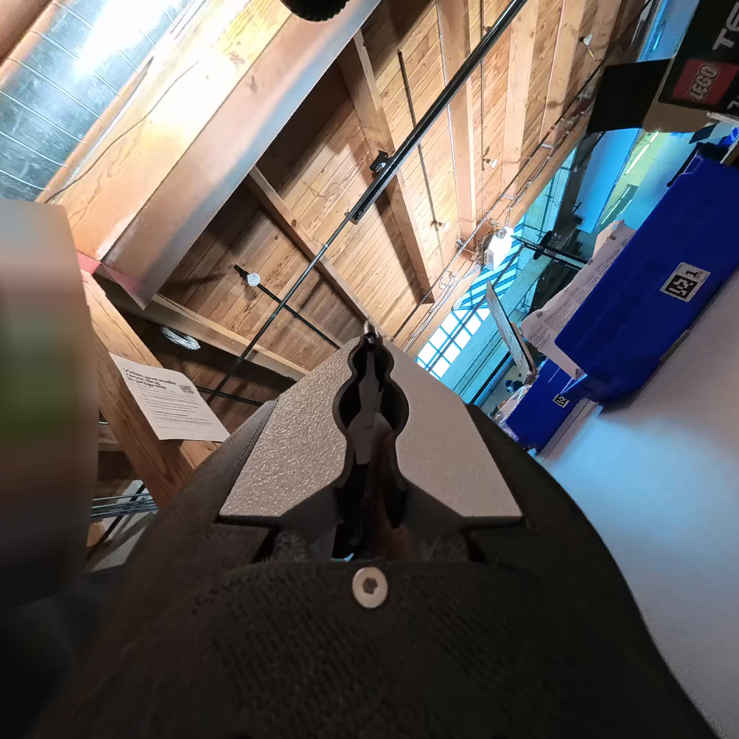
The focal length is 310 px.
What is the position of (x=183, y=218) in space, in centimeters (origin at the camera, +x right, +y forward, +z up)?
(-92.1, 154.6, 74.6)

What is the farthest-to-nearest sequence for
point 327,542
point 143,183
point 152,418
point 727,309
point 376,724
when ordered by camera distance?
1. point 143,183
2. point 152,418
3. point 727,309
4. point 327,542
5. point 376,724

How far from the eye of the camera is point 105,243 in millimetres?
1651

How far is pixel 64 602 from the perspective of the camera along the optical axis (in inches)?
9.52

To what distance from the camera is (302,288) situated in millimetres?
3684

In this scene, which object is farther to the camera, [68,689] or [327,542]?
[327,542]

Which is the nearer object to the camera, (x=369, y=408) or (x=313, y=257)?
(x=369, y=408)

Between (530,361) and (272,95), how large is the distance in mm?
1738

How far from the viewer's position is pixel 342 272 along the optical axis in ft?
13.24

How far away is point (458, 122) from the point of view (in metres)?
3.88

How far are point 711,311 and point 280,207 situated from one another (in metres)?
2.81

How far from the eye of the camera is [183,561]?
0.06 m

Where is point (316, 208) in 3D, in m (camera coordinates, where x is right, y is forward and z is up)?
(-0.549, 3.190, 1.638)

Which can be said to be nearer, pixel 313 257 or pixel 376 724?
pixel 376 724

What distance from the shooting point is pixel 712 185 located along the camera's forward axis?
1.181 feet

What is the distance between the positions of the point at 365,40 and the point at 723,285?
3.52 metres

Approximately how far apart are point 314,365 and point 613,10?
7222 mm

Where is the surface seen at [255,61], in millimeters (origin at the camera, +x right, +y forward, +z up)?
(-632, 1721, 1688)

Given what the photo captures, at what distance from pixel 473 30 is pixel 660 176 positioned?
355.3 centimetres

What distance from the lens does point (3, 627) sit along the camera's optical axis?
7.83 inches

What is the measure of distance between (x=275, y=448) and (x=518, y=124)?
6450 millimetres

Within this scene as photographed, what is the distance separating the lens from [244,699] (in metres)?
0.04

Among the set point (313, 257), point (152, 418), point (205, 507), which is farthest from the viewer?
point (313, 257)
